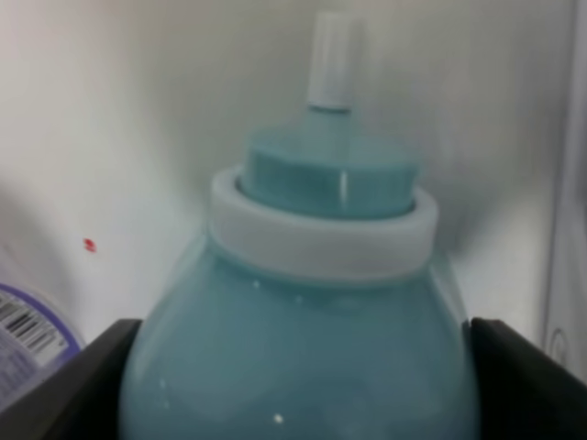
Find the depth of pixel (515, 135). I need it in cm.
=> Roughly 13.8 centimetres from the viewpoint.
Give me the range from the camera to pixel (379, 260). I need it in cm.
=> It's about 15.3 centimetres away.
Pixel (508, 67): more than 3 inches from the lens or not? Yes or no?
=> Yes.
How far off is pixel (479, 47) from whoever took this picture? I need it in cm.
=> I'd estimate 13.4 centimetres.
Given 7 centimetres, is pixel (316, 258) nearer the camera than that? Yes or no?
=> No.
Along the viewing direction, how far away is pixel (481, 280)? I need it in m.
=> Its depth is about 0.152 metres.
